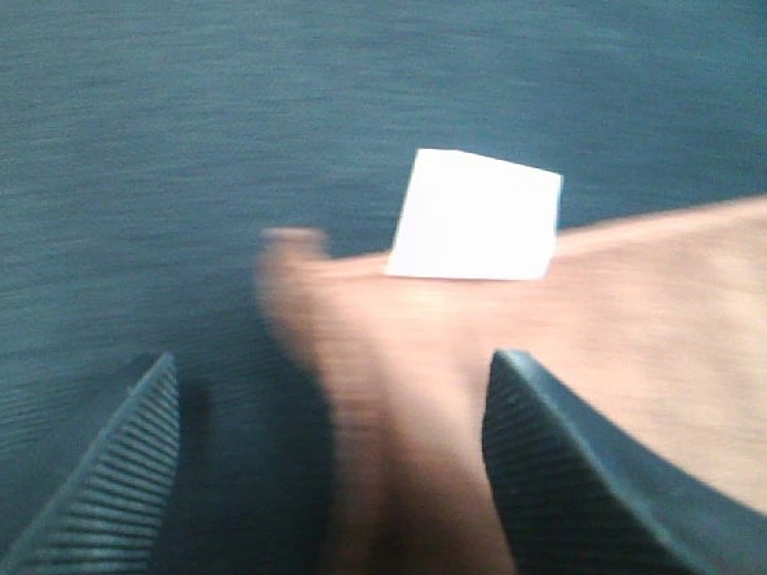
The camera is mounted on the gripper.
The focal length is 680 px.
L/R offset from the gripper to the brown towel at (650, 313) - Right by 7.8 cm
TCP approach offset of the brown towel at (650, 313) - 4.3 cm
